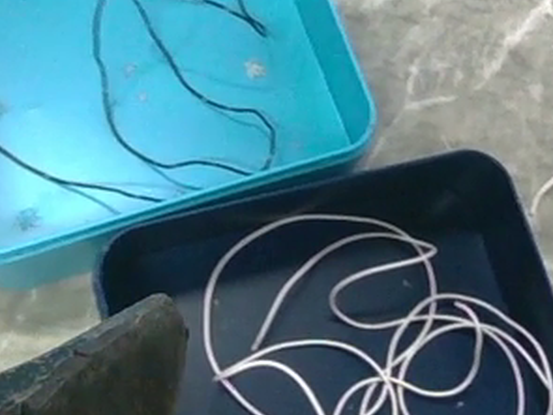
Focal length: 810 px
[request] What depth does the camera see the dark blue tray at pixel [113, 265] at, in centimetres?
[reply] 35.1
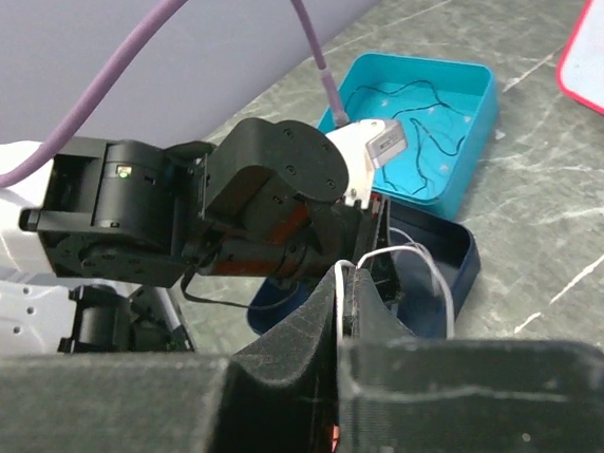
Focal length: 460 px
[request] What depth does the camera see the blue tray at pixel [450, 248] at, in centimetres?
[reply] 47.3
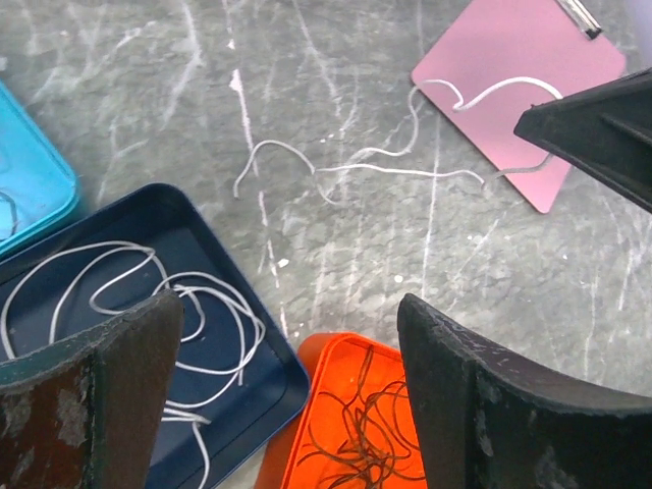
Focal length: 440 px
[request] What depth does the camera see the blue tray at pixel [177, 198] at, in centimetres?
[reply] 29.8
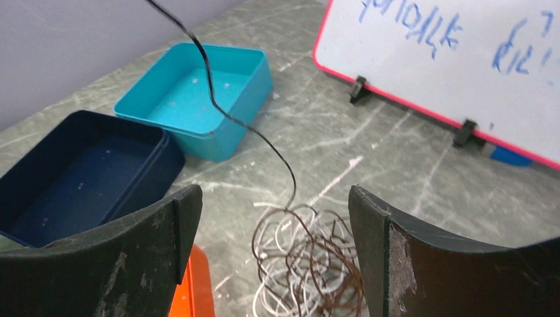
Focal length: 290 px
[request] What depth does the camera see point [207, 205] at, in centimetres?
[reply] 36.3
